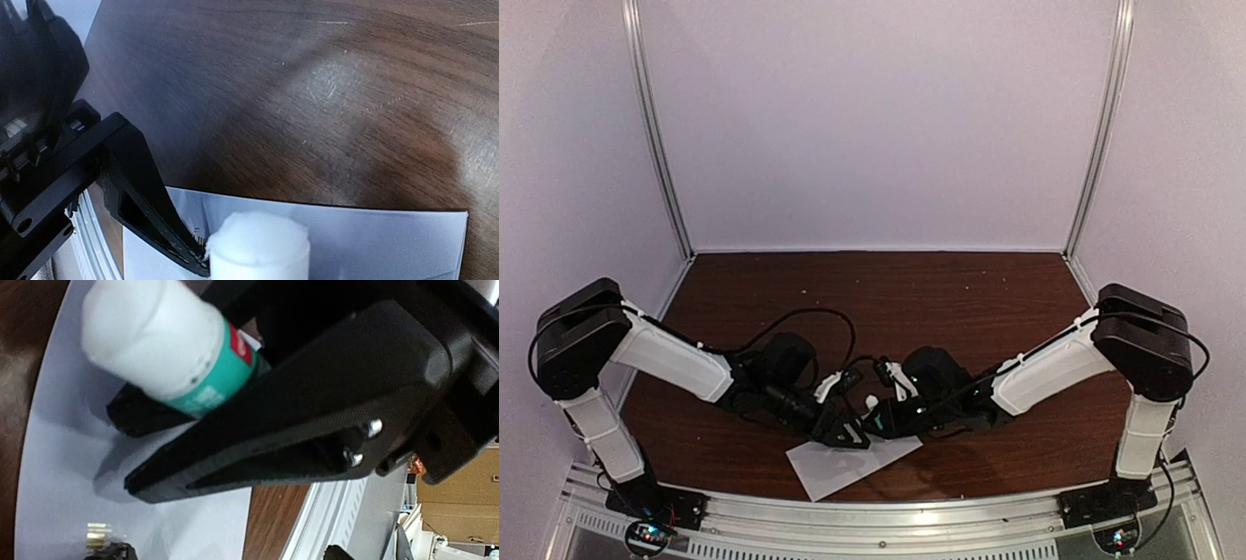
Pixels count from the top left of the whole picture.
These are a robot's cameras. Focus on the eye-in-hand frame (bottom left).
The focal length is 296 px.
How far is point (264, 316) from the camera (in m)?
0.091
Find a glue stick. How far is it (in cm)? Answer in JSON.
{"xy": [158, 339], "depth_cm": 4.5}
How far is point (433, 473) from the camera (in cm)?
7.3
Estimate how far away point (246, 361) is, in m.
0.063
